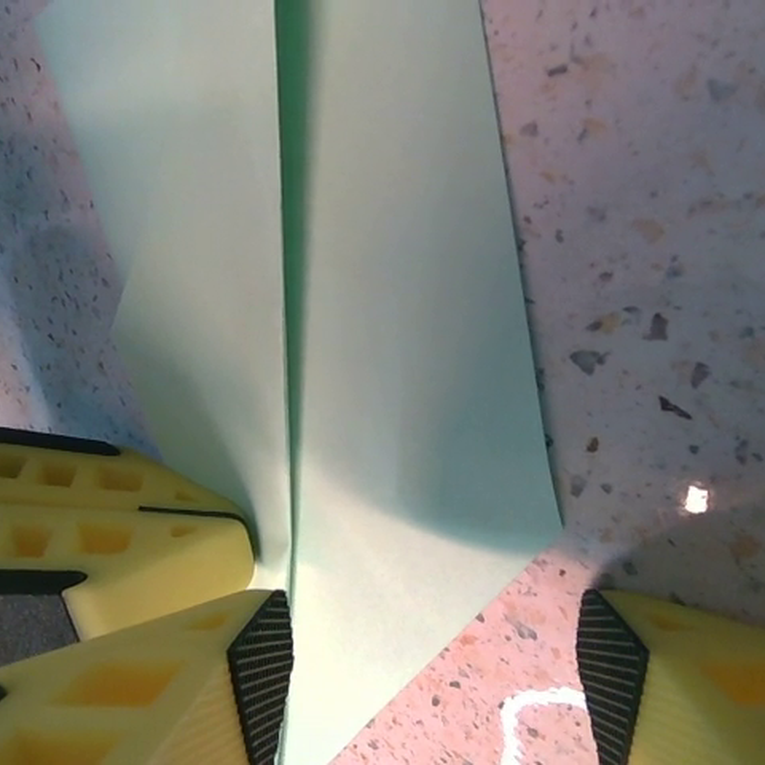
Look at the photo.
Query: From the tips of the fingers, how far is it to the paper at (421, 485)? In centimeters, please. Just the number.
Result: 2.2
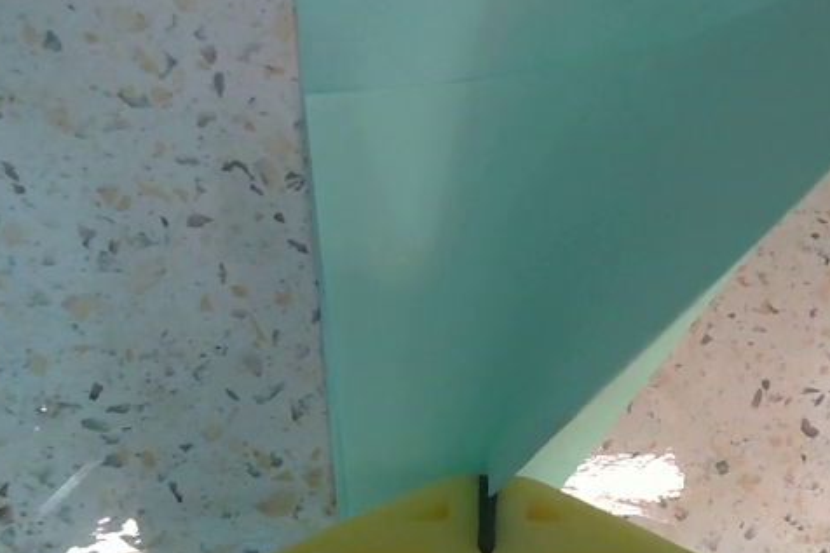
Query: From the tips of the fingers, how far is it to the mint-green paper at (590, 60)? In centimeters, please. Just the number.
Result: 6.7
